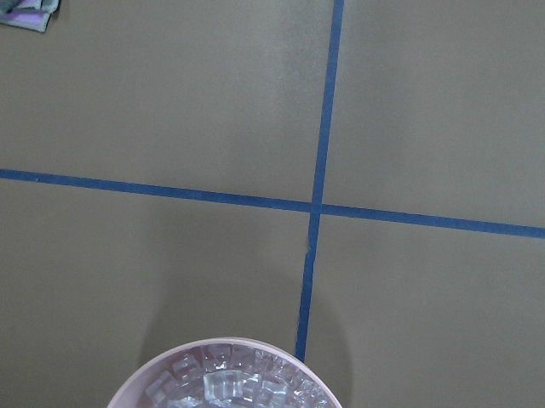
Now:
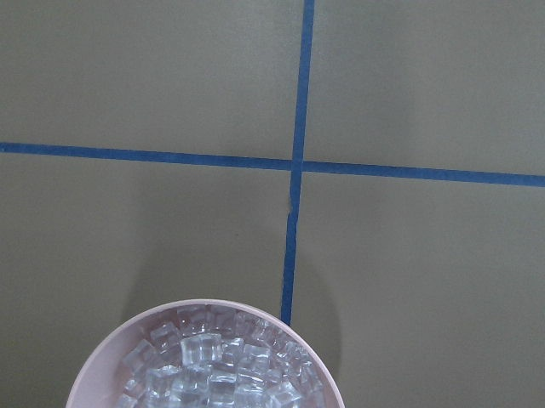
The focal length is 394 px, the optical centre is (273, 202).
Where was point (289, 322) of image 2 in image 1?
[303, 358]
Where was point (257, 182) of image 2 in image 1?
[277, 222]
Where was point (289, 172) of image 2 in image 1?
[308, 213]
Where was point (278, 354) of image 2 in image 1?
[295, 392]
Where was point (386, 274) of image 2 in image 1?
[397, 315]
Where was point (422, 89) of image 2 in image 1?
[436, 142]
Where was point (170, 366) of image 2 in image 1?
[190, 398]
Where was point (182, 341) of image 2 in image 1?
[205, 376]
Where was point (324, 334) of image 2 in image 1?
[336, 371]
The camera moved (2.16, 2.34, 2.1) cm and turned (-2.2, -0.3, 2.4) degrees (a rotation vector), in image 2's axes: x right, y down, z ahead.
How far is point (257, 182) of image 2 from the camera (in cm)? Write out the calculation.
Match in image 1: (277, 222)
Lens distortion: small
With the camera's turn undone = (277, 222) rotated by (2.2, 0.3, -2.4) degrees = (280, 207)
Disparity in y = 207 − 182 = 25 px
Pixels from centre = 207 − 202 = 5 px
Depth = (focal length × move down − pixels from centre × move ahead) ÷ disparity = (394 × 2.34 − 5 × 2.1) ÷ 25 = (921.96 − 10.5) ÷ 25 = 911.46 ÷ 25 = 36.5 cm
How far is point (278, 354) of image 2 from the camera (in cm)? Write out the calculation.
Match in image 1: (295, 392)
Lens distortion: small
With the camera's turn undone = (295, 392) rotated by (2.2, 0.3, -2.4) degrees = (304, 373)
Disparity in x = 304 − 278 = 26 px
Pixels from centre = 304 − 273 = 31 px
Depth = (focal length × move right − pixels from centre × move ahead) ÷ disparity = (394 × 2.16 − 31 × 2.1) ÷ 26 = (851.04 − 65.1) ÷ 26 = 785.94 ÷ 26 = 30.2 cm
